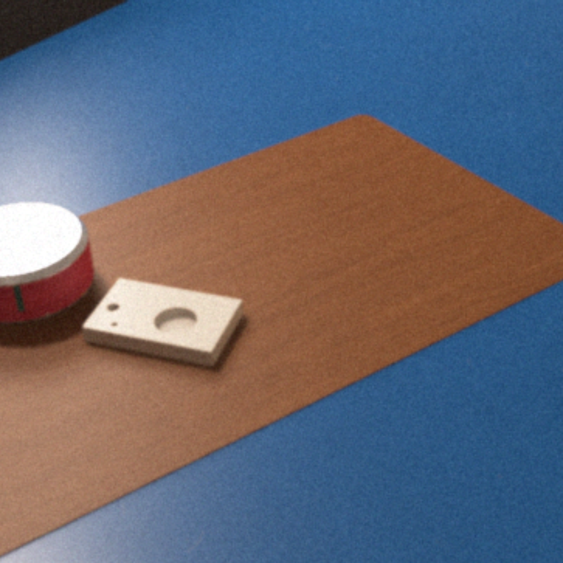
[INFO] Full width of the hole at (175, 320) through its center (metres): 0.025
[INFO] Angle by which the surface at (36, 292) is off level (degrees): 90
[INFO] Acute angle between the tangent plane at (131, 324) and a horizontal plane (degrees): 0
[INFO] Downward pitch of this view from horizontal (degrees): 36
